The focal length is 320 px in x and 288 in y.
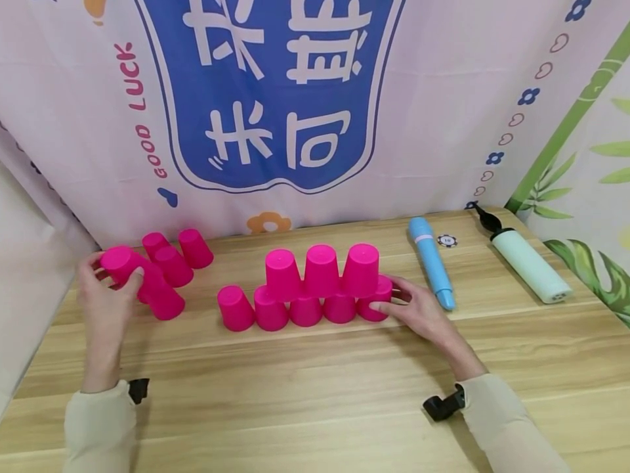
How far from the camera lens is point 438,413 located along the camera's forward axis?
43.5cm

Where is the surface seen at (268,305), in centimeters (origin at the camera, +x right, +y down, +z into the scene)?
(-7.6, 12.3, 50.3)

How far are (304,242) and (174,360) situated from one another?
0.369m

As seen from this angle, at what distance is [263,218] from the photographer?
2.353 feet

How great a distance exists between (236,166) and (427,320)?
1.451 feet

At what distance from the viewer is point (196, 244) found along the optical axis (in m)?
0.636

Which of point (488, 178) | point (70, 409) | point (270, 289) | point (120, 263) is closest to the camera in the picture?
point (70, 409)

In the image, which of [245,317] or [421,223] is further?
[421,223]

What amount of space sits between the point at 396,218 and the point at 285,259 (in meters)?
0.413

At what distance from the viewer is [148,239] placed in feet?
2.005

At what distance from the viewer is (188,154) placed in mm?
567

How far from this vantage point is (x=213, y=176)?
611mm

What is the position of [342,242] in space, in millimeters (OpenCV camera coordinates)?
(60, 15, 723)

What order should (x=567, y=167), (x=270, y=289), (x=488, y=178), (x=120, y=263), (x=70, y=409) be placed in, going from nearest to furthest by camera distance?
(x=70, y=409)
(x=120, y=263)
(x=270, y=289)
(x=567, y=167)
(x=488, y=178)

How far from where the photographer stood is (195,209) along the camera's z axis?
0.661m

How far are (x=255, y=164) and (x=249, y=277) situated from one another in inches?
9.81

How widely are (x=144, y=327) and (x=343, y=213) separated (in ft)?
1.640

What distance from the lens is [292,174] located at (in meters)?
0.639

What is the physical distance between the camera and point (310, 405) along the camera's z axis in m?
0.458

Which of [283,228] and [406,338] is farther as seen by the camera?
[283,228]

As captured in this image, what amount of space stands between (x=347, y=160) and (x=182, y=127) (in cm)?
31.9

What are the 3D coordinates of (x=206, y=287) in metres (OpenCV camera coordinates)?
(-0.219, 0.115, 0.621)

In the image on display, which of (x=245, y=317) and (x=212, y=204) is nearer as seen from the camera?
(x=245, y=317)
